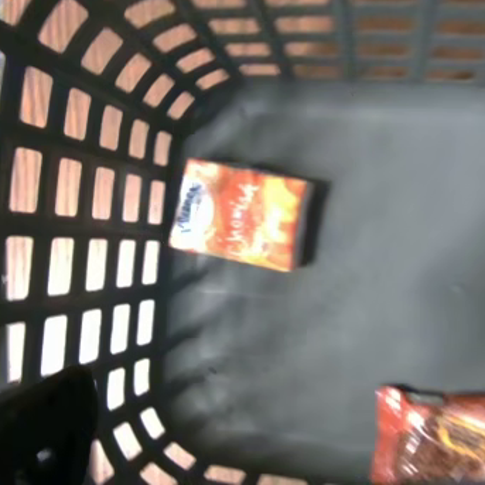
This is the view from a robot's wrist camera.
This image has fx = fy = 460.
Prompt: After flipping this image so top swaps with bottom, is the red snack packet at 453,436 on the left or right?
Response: Right.

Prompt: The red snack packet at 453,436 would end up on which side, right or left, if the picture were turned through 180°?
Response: Left.

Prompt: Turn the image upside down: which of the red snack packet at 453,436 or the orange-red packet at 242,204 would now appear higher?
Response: The red snack packet.

